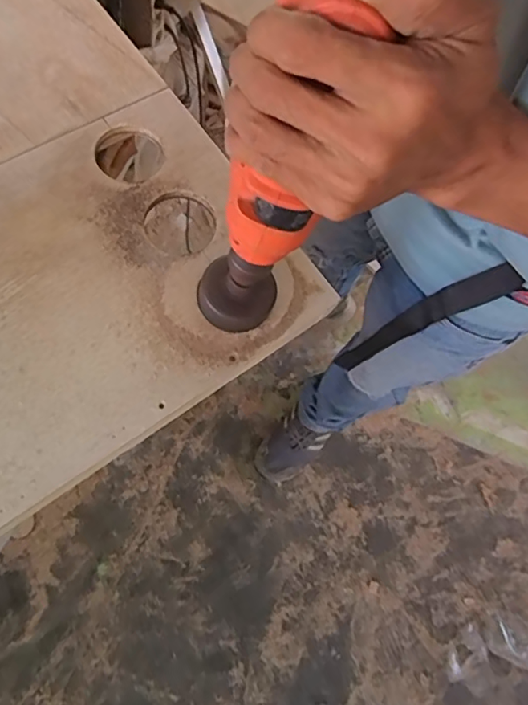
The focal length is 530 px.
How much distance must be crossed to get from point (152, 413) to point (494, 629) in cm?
105.3

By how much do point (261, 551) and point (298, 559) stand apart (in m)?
0.08

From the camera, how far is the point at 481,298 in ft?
1.44

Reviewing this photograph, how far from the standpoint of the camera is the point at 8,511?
1.168ft

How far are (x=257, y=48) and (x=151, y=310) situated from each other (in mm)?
253

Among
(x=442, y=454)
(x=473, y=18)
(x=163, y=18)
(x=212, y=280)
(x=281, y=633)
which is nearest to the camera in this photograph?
(x=473, y=18)

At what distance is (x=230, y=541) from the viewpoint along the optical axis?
1.14 m

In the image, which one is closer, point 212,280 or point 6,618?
point 212,280

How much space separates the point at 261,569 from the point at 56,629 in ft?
1.36

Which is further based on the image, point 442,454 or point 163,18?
point 442,454

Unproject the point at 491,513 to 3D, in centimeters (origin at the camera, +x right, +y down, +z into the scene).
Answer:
(49.2, 34.7, 125.7)

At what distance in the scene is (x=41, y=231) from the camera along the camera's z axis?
0.42 meters

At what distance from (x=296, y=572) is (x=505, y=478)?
526mm

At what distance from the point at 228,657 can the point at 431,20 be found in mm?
1120

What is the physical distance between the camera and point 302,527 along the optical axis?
117.5 cm

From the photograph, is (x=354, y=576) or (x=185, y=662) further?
(x=354, y=576)

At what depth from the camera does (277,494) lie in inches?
46.90

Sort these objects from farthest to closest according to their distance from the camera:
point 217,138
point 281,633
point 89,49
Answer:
point 217,138
point 281,633
point 89,49

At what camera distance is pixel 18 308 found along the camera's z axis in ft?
1.31

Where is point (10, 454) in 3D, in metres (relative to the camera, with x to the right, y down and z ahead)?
(-0.183, 0.072, 0.367)

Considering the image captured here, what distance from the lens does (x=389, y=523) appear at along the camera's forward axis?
1209 millimetres

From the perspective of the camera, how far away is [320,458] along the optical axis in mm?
1241

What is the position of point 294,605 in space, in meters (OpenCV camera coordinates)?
(0.053, 0.501, 1.114)
